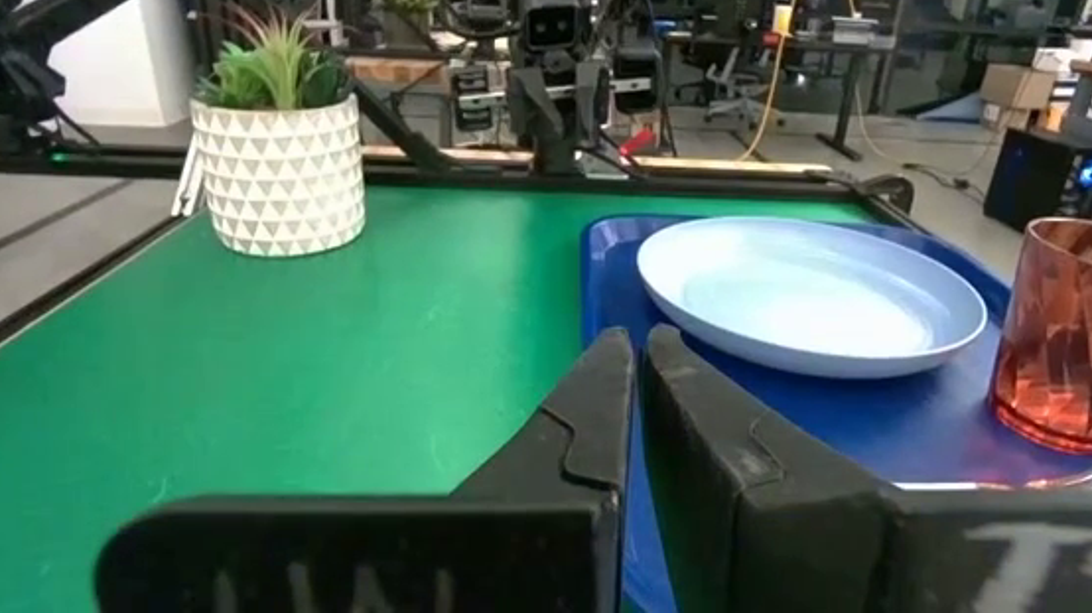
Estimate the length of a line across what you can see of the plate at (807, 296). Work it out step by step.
Actual size: about 23.5 cm
Opposite edges: (641, 274), (984, 323)
Apparent size = sqrt((984 - 641)^2 + (323 - 274)^2) = 346 px
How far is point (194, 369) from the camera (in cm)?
40.7
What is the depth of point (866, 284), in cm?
53.6
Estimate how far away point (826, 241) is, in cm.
57.1
